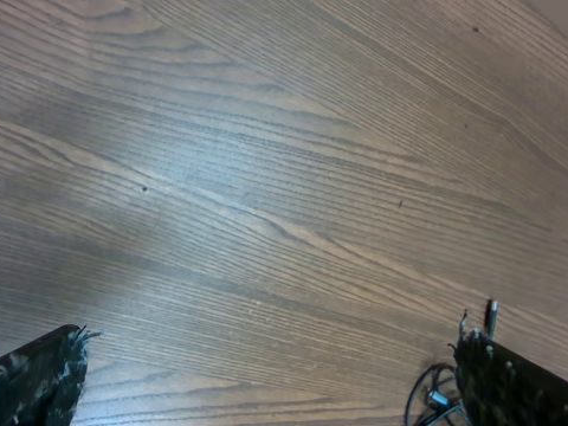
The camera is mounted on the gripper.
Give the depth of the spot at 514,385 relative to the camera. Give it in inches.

2.9 inches.

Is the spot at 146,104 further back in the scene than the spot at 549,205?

No.

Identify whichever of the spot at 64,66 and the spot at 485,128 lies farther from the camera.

The spot at 485,128.

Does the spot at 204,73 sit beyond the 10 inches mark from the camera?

Yes.

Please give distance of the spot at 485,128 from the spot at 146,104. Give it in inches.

15.9 inches.

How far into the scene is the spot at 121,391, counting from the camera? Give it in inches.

12.9 inches.

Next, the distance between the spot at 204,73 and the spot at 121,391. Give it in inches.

11.2 inches.

